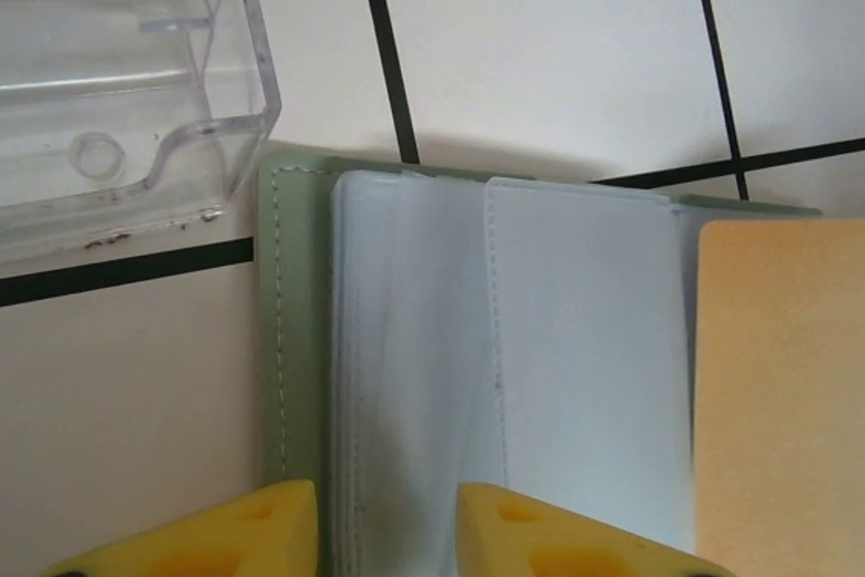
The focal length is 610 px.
> One statement says the card holder at (581, 349) is right of the image centre; another says it is left. Which should be rejected, the first or the second?
the second
> In a left-to-right scan of the image, is the tan credit card at (787, 426) met after or before the midpoint?
after
